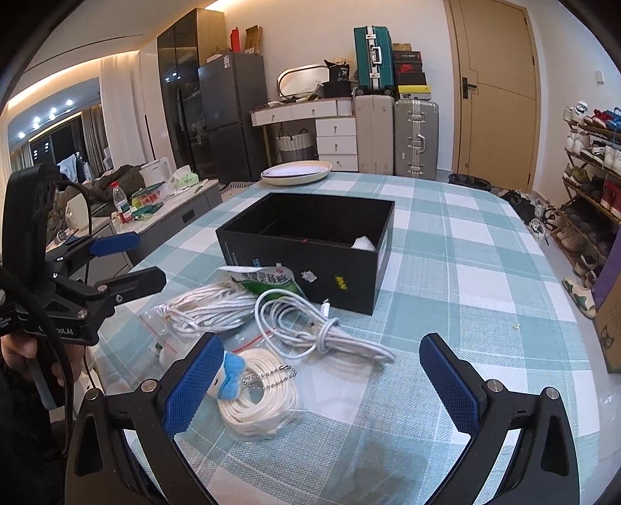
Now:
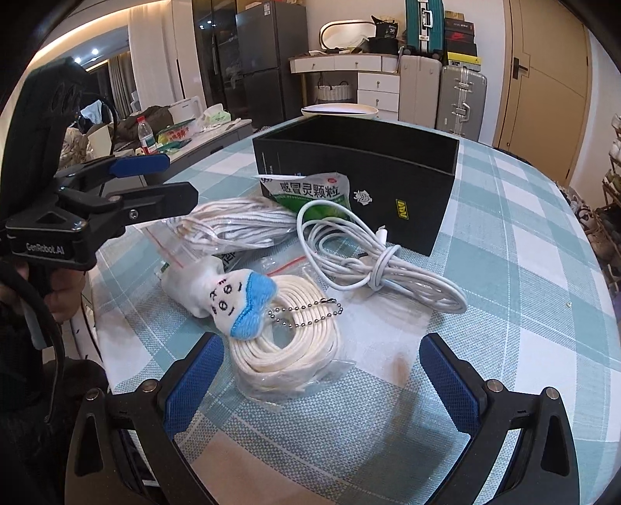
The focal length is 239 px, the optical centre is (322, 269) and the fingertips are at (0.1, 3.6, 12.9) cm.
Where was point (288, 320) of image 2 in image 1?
[258, 383]
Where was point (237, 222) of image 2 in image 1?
[211, 311]
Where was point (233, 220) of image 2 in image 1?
[208, 310]
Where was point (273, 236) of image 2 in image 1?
[241, 317]
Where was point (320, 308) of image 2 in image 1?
[280, 373]
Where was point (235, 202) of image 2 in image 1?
[208, 290]
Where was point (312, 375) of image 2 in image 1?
[279, 421]
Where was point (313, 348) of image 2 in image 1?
[277, 402]
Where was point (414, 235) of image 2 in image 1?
[356, 300]
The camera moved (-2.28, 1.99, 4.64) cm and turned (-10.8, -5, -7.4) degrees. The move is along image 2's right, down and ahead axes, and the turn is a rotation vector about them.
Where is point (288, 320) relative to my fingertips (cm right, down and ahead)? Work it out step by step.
In image 1: (258, 383)
Lens distortion: too large to triangulate
Estimated depth ≈ 14.2 cm
Right of the camera = (x − centre x) × depth / focal length = (288 − 322) × 14.2 / 239 = -2.0 cm
Down from the camera = (y − centre y) × depth / focal length = (320 − 269) × 14.2 / 239 = 3.0 cm
From the fingertips = (right, down, depth) − fingertips = (-2.0, 3.0, 14.2) − (0.1, 3.6, 12.9) = (-2.1, -0.6, 1.3) cm
Between the fingers? maybe
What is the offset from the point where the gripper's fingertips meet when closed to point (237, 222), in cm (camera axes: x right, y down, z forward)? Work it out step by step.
In image 1: (211, 311)
Lens distortion: too large to triangulate
Estimated depth ≈ 15.5 cm
Right of the camera ≈ -5.8 cm
Down from the camera ≈ -3.2 cm
From the fingertips = (right, down, depth) − fingertips = (-5.8, -3.2, 15.5) − (0.1, 3.6, 12.9) = (-5.9, -6.8, 2.6) cm
Between the fingers? no
